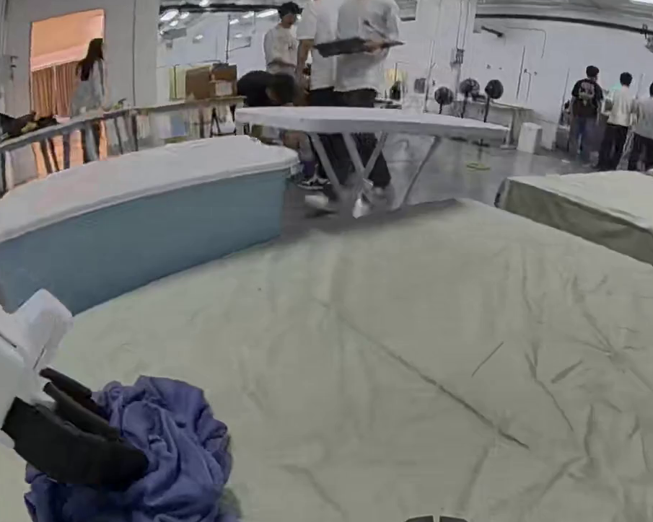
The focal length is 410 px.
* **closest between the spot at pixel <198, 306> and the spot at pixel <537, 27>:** the spot at pixel <198, 306>
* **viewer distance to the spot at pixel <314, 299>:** 1.9 ft
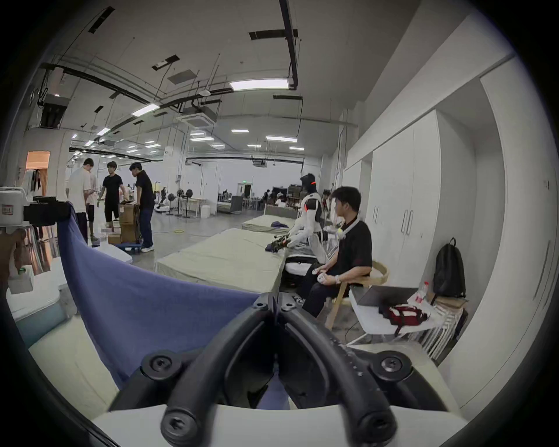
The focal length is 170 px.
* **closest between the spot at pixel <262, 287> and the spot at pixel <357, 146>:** the spot at pixel <262, 287>
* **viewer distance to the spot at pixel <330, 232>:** 7.2 ft
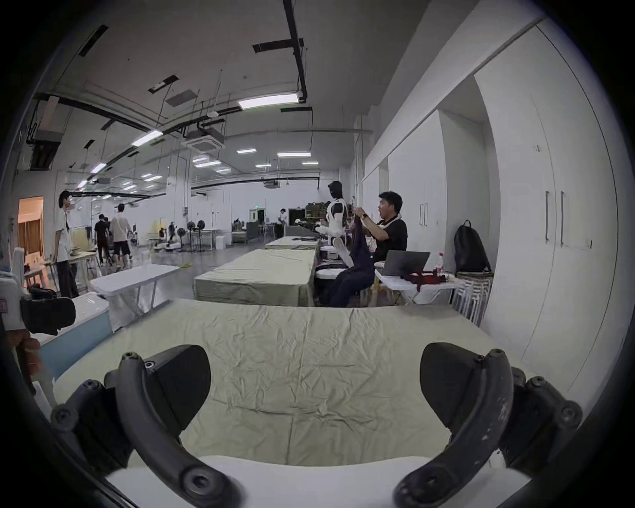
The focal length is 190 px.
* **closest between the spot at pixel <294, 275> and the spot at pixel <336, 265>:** the spot at pixel <294, 275>
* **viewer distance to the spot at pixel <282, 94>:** 8.4 ft
